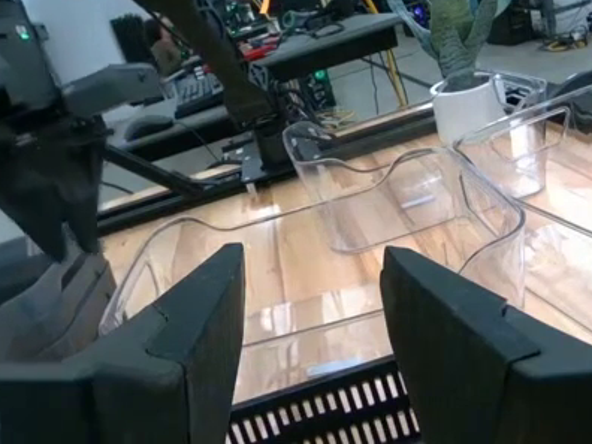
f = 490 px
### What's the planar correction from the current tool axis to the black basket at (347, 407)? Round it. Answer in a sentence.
Move the gripper 3 centimeters to the right and 15 centimeters down.

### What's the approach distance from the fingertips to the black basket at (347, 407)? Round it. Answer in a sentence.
The axial distance from the jaws to the black basket at (347, 407) is 11 centimeters.

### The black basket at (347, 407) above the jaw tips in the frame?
No.

